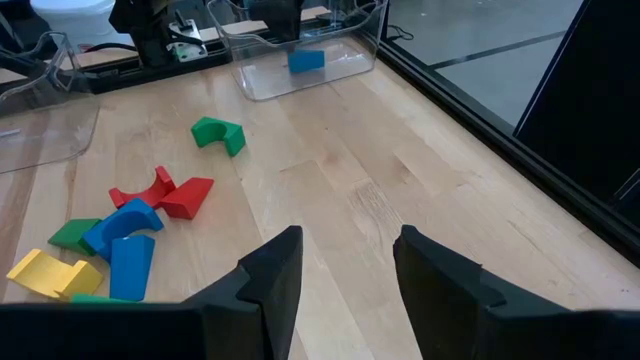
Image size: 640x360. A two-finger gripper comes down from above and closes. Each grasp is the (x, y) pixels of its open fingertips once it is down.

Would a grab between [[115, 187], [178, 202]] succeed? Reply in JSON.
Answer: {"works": false, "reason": "finger_hits_object"}

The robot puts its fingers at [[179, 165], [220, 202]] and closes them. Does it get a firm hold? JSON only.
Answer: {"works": false, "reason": "slips"}

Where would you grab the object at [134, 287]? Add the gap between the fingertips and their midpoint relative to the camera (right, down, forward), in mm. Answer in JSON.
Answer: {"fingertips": [[135, 188], [166, 234]], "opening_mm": 88, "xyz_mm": [-186, 31, 349]}

